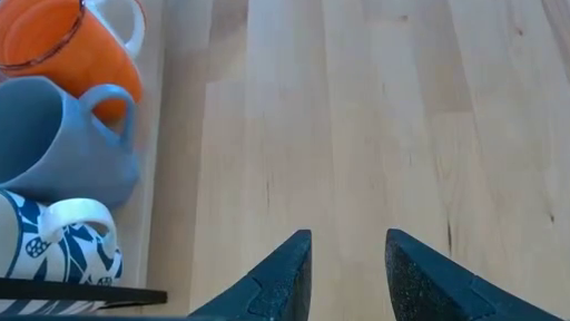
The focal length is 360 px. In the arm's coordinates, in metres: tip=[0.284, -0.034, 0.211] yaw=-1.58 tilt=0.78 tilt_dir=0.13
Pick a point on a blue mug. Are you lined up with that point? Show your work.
Blue mug: at (57, 165)
Spot straight below the gripper: (363, 307)
Error right in the image ≈ -0.198 m
Error up in the image ≈ 0.081 m
Image right, in the arm's axes = (cos(yaw), sin(yaw)) = (cos(-1.58), sin(-1.58)) = (-0.009, -1.000)
Image up, in the arm's axes = (-sin(yaw), cos(yaw)) = (1.000, -0.009)
Move = error right * image right + error up * image up = -0.198 * (-0.009, -1.000) + 0.081 * (1.000, -0.009) = (0.083, 0.197) m
New position = tip + move = (0.284, -0.034) + (0.083, 0.197) = (0.367, 0.163) m
Distance to move = sqrt(0.083^2 + 0.197^2) = 0.214 m
Lined up (within 0.02 m)? 0.214 >= 0.02, so no
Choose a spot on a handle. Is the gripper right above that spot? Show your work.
Handle: at (71, 211)
Spot straight below the gripper: (363, 307)
Error right in the image ≈ -0.174 m
Error up in the image ≈ 0.046 m
Image right, in the arm's axes = (cos(yaw), sin(yaw)) = (cos(-1.58), sin(-1.58)) = (-0.009, -1.000)
Image up, in the arm's axes = (-sin(yaw), cos(yaw)) = (1.000, -0.009)
Move = error right * image right + error up * image up = -0.174 * (-0.009, -1.000) + 0.046 * (1.000, -0.009) = (0.048, 0.174) m
New position = tip + move = (0.284, -0.034) + (0.048, 0.174) = (0.332, 0.140) m
Distance to move = sqrt(0.048^2 + 0.174^2) = 0.180 m
Lined up (within 0.02 m)? 0.180 >= 0.02, so no
